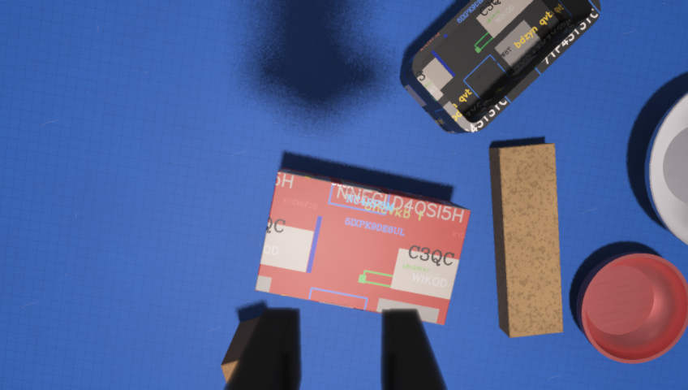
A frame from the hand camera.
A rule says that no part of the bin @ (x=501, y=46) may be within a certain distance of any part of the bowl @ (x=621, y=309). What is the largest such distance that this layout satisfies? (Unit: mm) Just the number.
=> 180
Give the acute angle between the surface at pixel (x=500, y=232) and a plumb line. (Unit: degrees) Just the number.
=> 2
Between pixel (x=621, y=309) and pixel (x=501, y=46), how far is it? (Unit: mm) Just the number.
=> 288
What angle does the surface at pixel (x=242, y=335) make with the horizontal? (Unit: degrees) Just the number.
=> 90
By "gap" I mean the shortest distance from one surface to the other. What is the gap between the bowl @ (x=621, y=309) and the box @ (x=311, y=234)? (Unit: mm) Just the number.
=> 137
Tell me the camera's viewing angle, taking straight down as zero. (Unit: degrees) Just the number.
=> 6
